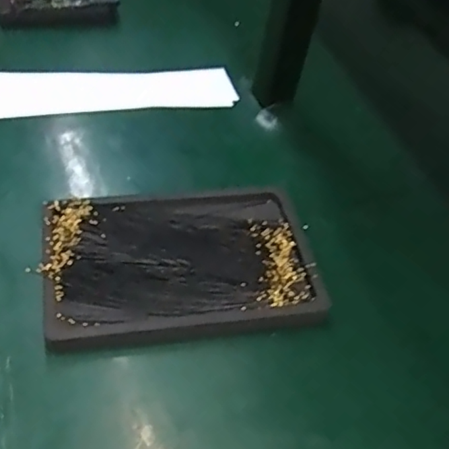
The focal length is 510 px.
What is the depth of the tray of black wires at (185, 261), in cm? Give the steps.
Edge pixels: (40, 274), (315, 261)
True size ≈ 25.6 cm
Size in pixels = sqrt((315 - 40)^2 + (274 - 261)^2) = 275 px
Depth = focal length * true size / size in pixels = 510 * 25.6 / 275 = 47.5 cm
